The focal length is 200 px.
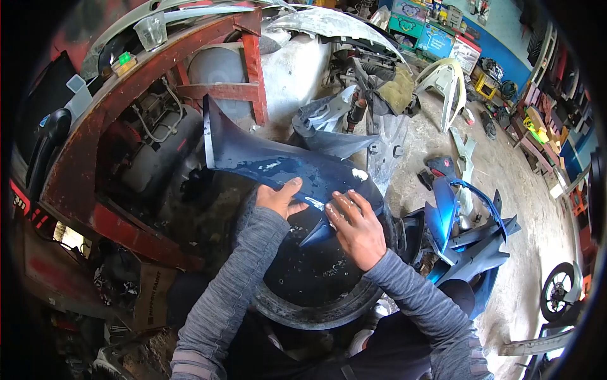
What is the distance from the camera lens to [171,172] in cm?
69.6

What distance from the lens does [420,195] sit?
86.9 centimetres

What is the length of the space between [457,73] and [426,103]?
0.470m

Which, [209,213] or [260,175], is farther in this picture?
[209,213]

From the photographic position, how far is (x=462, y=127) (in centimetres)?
113.5

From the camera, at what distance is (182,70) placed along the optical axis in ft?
2.387

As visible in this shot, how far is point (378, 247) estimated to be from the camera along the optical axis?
0.312m

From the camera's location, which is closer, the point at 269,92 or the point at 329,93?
the point at 269,92

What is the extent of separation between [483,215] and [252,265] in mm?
1279

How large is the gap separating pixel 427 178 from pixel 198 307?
3.546ft

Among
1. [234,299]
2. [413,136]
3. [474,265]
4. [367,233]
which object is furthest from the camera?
[413,136]

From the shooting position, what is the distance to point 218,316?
0.225 meters

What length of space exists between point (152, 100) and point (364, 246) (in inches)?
33.07

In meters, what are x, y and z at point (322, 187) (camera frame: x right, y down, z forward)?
(0.029, -0.017, 0.373)

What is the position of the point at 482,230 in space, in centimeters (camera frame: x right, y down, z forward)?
(92.6, 18.2, 70.0)

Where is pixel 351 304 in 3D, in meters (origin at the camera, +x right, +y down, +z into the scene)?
(0.123, 0.300, 0.470)

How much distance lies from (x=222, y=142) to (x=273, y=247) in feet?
0.729

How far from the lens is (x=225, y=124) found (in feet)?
1.301

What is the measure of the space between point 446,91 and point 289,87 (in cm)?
100.8

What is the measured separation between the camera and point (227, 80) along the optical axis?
0.784 meters

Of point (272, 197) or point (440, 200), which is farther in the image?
point (440, 200)

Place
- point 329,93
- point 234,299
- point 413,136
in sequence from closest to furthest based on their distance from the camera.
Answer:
point 234,299, point 413,136, point 329,93

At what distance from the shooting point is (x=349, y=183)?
409 mm
